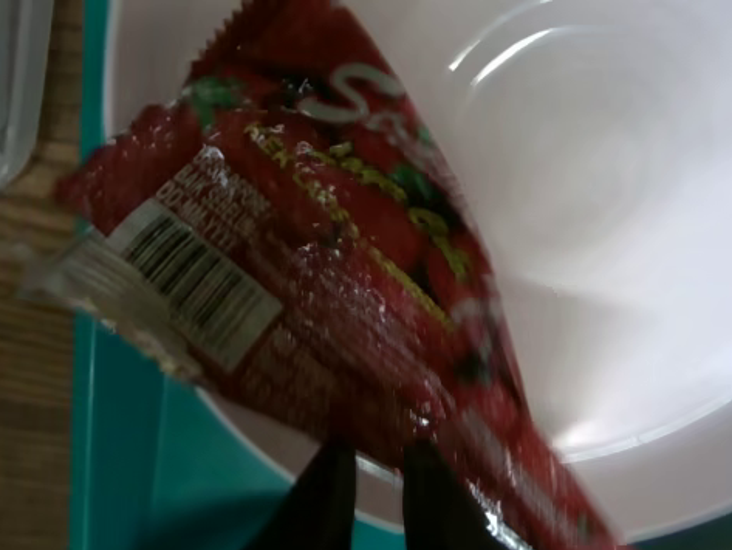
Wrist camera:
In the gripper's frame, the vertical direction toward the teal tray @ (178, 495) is down.
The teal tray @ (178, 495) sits 9 centimeters from the gripper's fingertips.
